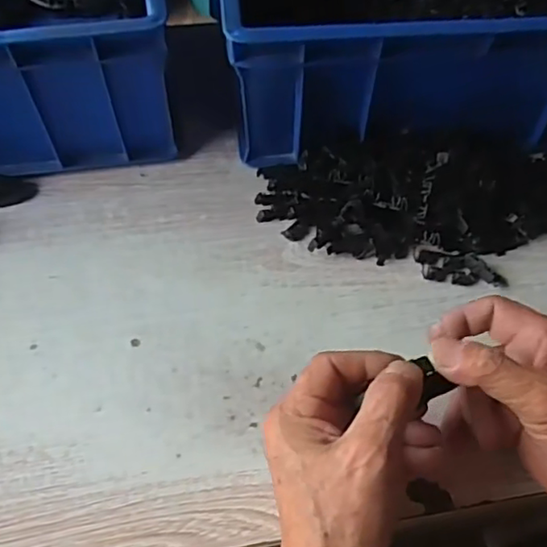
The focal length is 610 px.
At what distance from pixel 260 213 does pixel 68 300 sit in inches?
5.92

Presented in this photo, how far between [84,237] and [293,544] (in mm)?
272

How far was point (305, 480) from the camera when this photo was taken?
28.4 centimetres

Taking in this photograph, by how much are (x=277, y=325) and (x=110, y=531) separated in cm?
16.3

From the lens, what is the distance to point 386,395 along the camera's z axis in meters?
0.295

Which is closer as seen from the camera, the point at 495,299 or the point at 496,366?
the point at 496,366

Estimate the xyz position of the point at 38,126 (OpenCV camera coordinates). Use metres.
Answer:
(-0.165, -0.103, 0.445)

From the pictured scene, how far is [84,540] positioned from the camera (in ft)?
1.132

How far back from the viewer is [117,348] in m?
0.410

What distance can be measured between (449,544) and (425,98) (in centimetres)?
86.5

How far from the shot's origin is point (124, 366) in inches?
15.84

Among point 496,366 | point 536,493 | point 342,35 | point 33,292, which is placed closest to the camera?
point 496,366

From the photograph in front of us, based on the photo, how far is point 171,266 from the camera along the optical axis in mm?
443

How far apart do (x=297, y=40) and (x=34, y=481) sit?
311mm

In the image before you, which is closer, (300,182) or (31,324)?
(31,324)

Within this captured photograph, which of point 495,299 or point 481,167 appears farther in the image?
point 481,167

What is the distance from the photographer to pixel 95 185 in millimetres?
482

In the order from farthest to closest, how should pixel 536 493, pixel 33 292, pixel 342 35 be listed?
1. pixel 33 292
2. pixel 342 35
3. pixel 536 493

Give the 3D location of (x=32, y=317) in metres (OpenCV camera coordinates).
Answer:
(-0.163, 0.031, 0.423)

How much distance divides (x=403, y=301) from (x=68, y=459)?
241mm

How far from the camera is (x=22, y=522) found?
351 mm

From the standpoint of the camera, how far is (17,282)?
43.6 centimetres

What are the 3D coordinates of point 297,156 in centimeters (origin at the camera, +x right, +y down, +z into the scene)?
(1.9, -8.9, 47.5)
